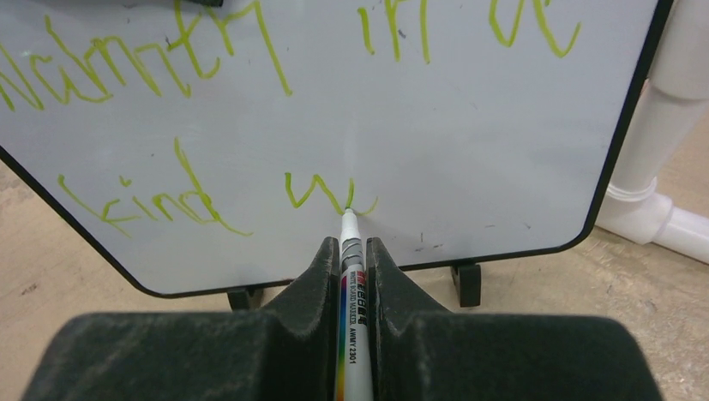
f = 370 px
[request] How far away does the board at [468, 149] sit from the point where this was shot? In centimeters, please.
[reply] 17.6
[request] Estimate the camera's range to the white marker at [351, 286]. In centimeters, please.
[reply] 11.6
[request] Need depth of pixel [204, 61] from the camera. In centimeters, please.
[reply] 15.1
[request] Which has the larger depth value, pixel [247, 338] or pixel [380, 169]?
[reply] pixel [380, 169]
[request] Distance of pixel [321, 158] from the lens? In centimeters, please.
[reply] 18.3
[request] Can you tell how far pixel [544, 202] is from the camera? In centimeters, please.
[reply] 19.9
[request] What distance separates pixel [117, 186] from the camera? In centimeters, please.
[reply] 19.3
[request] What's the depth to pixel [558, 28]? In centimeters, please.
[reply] 13.8
